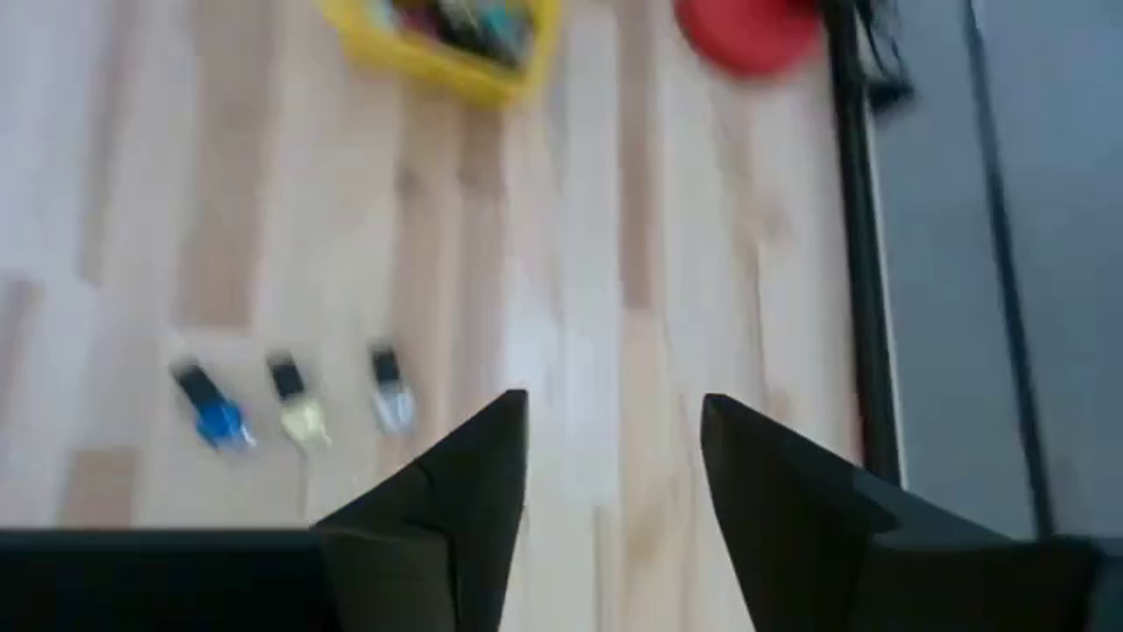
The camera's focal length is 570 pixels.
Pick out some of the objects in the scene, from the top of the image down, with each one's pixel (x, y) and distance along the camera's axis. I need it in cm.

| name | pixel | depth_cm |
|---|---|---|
| yellow plastic bin | [483, 81] | 41.1 |
| white and black marker | [393, 399] | 39.4 |

